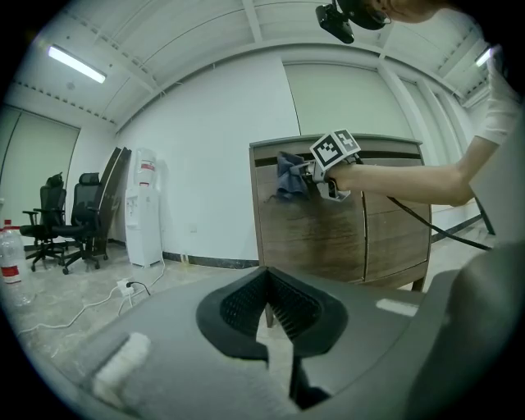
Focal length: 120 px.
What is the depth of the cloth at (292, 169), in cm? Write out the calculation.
True span ≈ 13.3 cm
Opposite edges: (292, 154), (292, 196)
Span in the image = 196 - 154 = 42 px
Depth = focal length × true span / span in the image = 120 × 13.3 / 42 = 38.0 cm
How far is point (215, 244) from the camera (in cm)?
102.7
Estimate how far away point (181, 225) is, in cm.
110.8
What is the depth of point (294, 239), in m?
0.392
